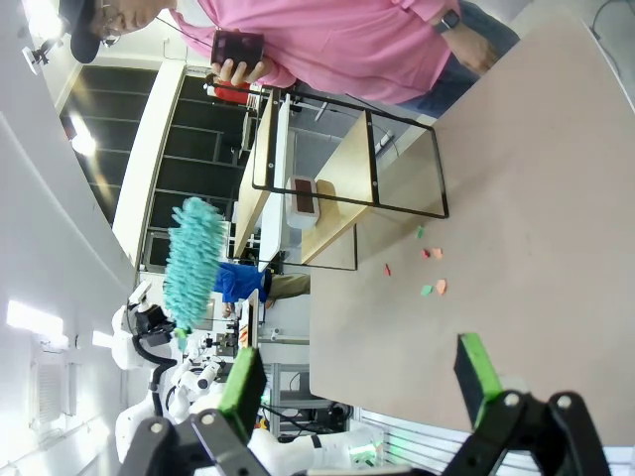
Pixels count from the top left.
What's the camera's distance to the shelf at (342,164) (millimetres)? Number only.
714
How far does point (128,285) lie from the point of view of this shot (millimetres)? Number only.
4932
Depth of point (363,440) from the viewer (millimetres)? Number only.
964
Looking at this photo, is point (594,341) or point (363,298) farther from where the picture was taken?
point (363,298)
